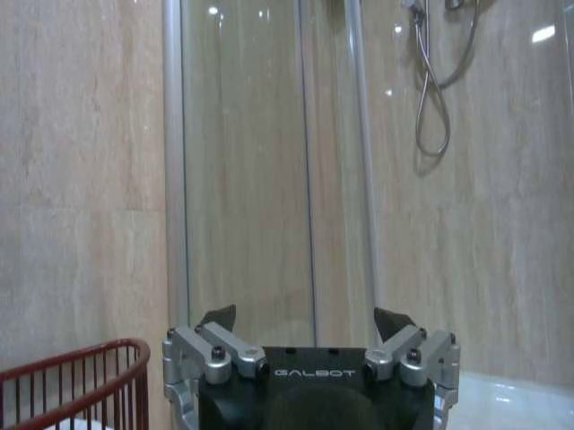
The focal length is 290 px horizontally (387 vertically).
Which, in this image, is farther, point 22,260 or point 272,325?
point 272,325

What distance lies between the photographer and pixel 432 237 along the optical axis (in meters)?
1.09

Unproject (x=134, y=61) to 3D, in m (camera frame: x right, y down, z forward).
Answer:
(-0.357, -0.271, 0.670)

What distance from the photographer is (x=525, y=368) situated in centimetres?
90.7

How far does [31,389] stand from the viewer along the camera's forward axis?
0.47m

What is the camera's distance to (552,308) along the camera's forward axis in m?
0.88

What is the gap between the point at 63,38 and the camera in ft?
1.87

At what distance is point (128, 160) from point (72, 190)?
117mm

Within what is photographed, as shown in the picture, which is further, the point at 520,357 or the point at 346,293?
the point at 346,293

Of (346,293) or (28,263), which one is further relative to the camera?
(346,293)

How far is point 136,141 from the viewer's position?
654 mm

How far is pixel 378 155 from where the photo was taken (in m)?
1.23

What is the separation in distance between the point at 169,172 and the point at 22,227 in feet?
0.89

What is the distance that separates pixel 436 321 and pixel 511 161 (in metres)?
0.47

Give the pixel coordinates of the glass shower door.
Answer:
[260,171]

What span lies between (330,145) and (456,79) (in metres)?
0.51

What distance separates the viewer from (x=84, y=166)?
1.882 ft

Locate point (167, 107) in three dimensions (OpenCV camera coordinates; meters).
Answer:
(-0.296, -0.203, 0.705)
